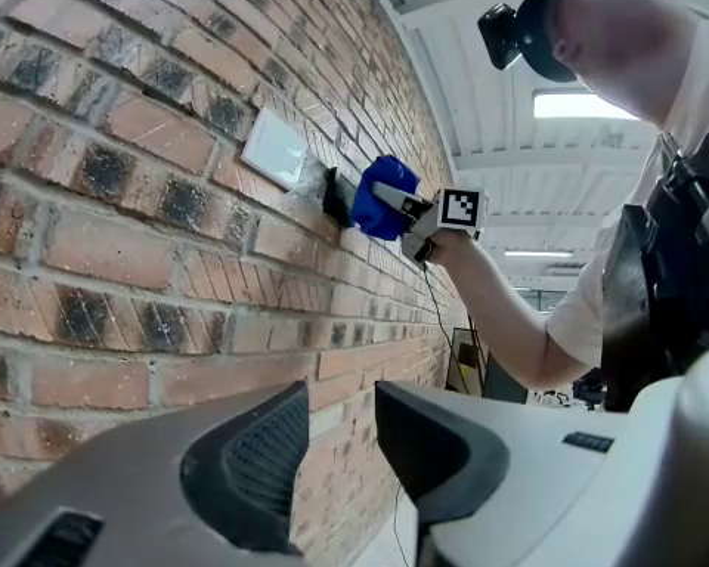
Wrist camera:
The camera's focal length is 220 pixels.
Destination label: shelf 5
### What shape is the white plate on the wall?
Rectangular

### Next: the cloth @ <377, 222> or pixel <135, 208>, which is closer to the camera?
Pixel <135, 208> is the nearer one.

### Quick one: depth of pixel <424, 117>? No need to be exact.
Approximately 0.94 meters.

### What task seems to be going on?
Wiping something on the wall

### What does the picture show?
A person wearing a head-mounted device uses a hand-held gripper to hold something blue against a brick wall, seen from between another gripper's jaws.

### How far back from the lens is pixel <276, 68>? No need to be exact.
Roughly 0.24 meters.

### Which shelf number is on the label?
The label says shelf 5.

